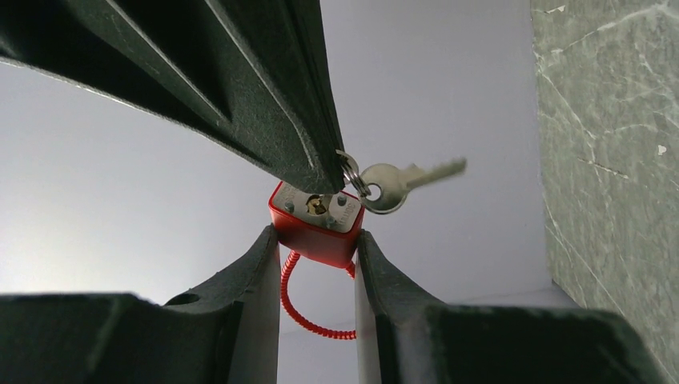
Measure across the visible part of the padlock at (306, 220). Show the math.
True size ≈ 3.2 cm
Edges: (270, 211), (358, 234)
Size in pixels = sqrt((358 - 270)^2 + (234 - 211)^2) = 91 px
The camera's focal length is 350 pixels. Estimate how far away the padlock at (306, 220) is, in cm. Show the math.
Distance = focal length * true size / size in pixels = 350 * 3.2 / 91 = 12.3 cm
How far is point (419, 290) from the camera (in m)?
0.08
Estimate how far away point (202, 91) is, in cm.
8.4
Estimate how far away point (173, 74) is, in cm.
8.5
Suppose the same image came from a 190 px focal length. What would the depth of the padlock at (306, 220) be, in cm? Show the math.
Distance = focal length * true size / size in pixels = 190 * 3.2 / 91 = 6.7 cm
